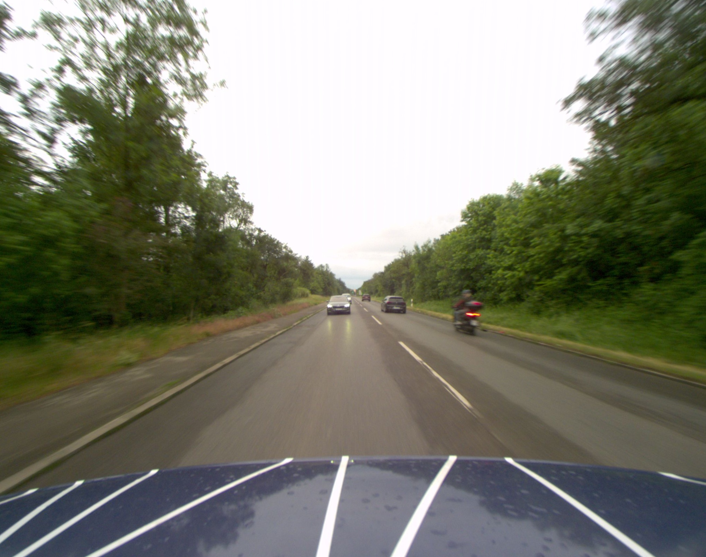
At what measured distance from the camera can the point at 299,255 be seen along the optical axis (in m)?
35.8

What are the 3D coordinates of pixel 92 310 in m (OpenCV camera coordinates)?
(-6.37, 0.79, 7.58)

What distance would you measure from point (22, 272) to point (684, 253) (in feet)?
60.2

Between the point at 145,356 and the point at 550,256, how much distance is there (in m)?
16.8

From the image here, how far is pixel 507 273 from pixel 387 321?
7123 millimetres

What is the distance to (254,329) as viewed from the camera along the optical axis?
1403 centimetres

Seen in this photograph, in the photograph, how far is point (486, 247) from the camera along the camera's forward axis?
82.9ft

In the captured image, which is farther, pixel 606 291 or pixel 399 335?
pixel 606 291

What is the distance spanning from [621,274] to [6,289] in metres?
19.9

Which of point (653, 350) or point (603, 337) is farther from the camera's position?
point (603, 337)

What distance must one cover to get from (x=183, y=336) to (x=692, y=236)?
51.6 ft

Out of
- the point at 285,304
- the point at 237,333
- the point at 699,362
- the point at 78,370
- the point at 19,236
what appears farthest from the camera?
the point at 285,304

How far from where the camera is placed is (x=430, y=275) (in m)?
36.8

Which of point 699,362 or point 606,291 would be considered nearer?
point 699,362

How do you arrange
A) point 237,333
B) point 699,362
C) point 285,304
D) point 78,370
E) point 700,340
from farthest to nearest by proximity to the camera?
point 285,304, point 237,333, point 700,340, point 699,362, point 78,370

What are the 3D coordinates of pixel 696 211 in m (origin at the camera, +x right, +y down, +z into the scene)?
(10.33, -1.99, 9.95)

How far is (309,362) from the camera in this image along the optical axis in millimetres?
7631

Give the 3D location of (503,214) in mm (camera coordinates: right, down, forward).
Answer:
(9118, -3805, 19821)

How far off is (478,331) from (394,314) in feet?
45.7

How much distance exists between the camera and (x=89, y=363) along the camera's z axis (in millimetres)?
5913

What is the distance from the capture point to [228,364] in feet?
24.0

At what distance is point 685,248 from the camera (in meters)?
11.3

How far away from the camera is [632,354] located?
922 centimetres
